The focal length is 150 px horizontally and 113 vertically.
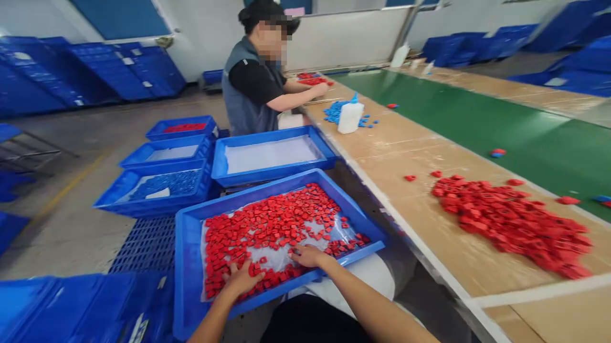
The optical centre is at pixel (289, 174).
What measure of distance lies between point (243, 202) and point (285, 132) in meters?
0.61

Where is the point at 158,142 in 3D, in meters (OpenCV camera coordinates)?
(-1.372, -0.448, 1.603)

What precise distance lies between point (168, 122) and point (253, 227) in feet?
6.99

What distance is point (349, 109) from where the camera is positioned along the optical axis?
587 millimetres

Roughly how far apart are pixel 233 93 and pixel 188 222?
0.90 metres

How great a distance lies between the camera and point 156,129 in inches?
70.54

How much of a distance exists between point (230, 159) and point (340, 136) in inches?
27.98

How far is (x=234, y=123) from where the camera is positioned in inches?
43.15

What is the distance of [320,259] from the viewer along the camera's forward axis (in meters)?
0.37

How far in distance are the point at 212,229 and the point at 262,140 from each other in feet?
2.32

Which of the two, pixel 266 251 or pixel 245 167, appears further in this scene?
pixel 245 167

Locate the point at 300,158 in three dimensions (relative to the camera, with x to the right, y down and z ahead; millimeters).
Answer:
(76, -135, 955)

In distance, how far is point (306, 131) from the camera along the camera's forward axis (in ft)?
3.22

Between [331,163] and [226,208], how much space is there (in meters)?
0.57

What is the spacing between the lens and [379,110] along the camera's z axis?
0.82 m

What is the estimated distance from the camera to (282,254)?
0.53 metres

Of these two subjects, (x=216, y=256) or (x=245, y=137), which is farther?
(x=245, y=137)

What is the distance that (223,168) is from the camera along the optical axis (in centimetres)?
82.6

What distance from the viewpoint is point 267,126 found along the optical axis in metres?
1.01

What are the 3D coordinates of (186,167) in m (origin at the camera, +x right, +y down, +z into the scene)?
(-0.891, -0.080, 1.335)
